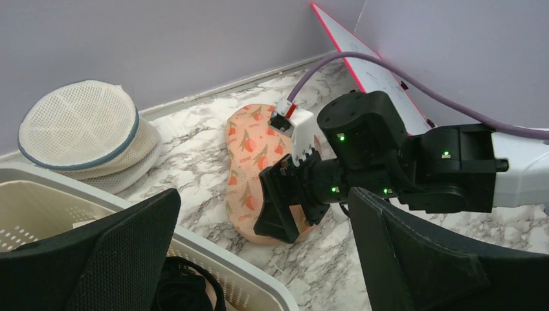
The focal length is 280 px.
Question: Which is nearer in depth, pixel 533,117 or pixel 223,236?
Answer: Closer: pixel 223,236

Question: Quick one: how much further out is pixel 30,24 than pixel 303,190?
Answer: It's 5.4 centimeters farther away.

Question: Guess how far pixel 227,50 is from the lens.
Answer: That's 64.2 centimeters.

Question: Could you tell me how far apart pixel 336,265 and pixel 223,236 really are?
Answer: It's about 19.9 centimeters.

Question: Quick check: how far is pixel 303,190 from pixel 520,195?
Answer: About 20.6 centimeters, straight-line.

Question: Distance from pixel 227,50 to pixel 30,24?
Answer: ~34.5 centimeters

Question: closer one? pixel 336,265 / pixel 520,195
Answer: That would be pixel 520,195.

